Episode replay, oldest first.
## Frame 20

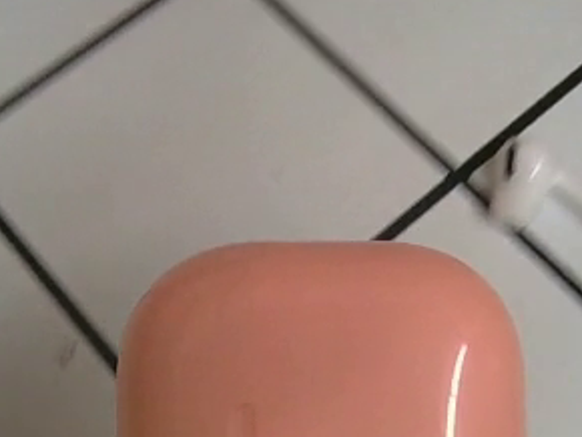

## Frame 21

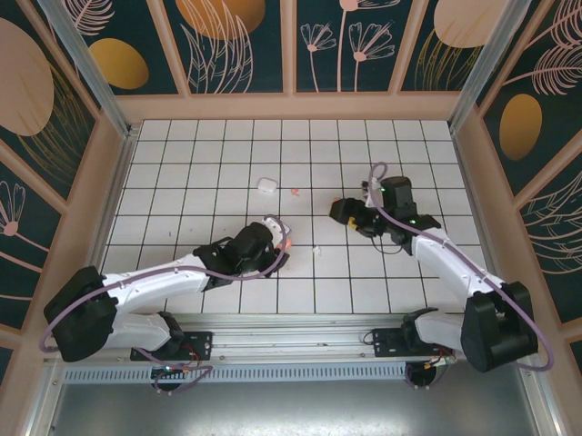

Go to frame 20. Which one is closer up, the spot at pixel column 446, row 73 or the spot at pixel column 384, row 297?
The spot at pixel column 384, row 297
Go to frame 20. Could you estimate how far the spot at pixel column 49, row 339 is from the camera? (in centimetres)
~19.9 centimetres
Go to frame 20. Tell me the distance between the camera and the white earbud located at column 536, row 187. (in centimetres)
~19.9 centimetres
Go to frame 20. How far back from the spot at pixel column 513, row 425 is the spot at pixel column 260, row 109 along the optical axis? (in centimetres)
~14.5 centimetres
